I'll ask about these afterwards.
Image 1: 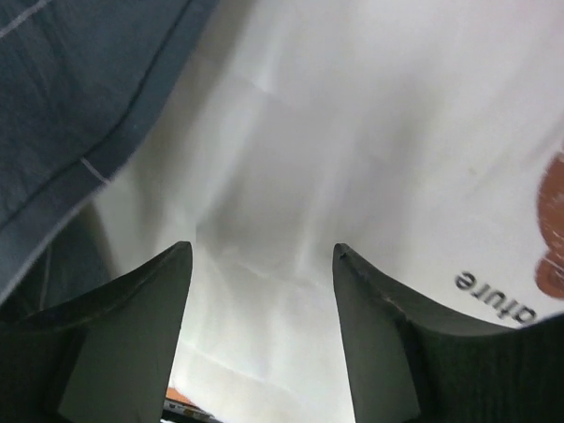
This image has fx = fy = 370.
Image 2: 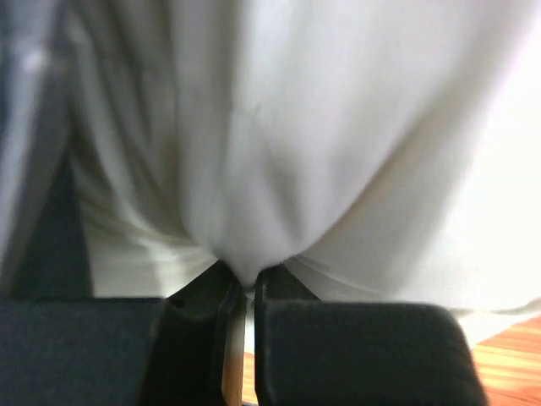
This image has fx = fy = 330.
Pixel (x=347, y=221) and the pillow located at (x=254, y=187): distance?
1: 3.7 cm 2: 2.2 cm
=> 1
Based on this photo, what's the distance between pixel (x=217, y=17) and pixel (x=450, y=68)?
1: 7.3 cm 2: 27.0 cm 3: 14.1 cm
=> 1
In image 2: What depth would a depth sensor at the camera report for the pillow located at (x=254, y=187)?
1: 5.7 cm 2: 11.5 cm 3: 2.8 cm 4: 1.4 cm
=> 2
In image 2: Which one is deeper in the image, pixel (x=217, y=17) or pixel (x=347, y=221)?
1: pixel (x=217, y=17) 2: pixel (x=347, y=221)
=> 2
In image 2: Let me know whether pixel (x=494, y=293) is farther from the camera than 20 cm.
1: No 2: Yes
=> 1
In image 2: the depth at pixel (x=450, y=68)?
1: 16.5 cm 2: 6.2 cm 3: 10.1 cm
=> 3
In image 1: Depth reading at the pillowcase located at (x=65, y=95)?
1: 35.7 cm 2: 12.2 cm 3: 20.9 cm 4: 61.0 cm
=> 2
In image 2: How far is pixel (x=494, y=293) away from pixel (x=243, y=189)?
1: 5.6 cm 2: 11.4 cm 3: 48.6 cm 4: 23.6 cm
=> 2
